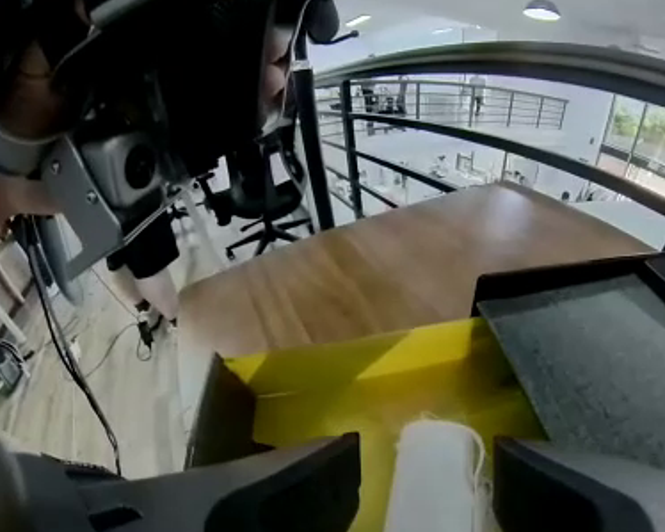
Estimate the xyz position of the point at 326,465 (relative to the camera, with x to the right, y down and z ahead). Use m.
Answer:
(-0.005, 0.056, 0.066)

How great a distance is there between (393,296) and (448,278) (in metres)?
0.064

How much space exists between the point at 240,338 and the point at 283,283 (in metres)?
0.078

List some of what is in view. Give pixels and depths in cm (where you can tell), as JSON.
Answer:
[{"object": "white folded face mask", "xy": [431, 495]}, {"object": "open yellow box", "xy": [363, 378], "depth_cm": 17.6}, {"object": "wooden table", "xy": [377, 264], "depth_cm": 30.3}]

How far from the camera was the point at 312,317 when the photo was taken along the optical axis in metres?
0.253

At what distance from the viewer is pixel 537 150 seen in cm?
47.1

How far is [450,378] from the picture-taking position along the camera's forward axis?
158 millimetres

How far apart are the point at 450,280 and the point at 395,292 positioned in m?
0.061

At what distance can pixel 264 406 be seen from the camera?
181 millimetres

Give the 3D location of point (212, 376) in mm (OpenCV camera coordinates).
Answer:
(-76, 64, 159)

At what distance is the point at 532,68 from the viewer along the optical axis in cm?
40.3

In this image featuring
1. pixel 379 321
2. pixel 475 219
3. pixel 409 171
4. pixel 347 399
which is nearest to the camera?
pixel 347 399

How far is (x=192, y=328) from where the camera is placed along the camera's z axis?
0.902 feet

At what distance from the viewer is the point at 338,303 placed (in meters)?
0.262

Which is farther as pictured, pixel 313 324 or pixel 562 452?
pixel 313 324

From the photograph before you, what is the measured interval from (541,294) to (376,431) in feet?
0.475

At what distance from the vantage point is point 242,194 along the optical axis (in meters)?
1.293

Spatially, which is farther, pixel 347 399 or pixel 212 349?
pixel 212 349
